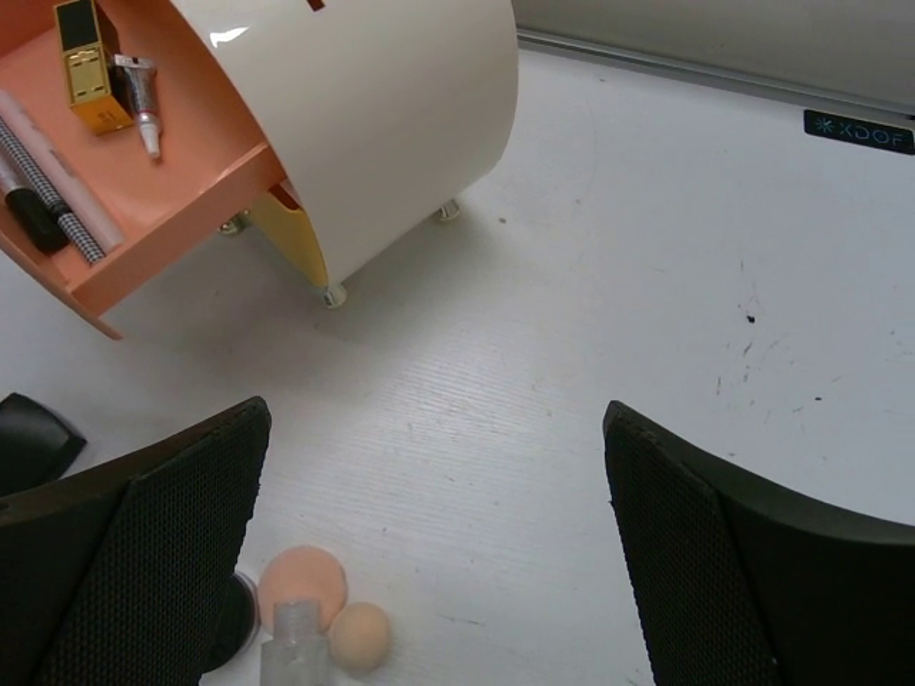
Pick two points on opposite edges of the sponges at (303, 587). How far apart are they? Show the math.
Actual size ~ 6.0 cm
Edges: (258, 586), (348, 588)
Size in the image = sqrt((348 - 258)**2 + (588 - 586)**2) = 90 px
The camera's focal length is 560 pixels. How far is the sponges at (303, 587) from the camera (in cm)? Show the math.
Distance from the camera = focal length * actual size / size in the image = 560 * 6.0 / 90 = 37.3 cm
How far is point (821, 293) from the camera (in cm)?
48.6
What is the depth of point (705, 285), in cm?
48.5
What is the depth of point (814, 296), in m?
0.484
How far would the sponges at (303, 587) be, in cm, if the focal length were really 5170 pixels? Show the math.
Distance from the camera = focal length * actual size / size in the image = 5170 * 6.0 / 90 = 344.7 cm
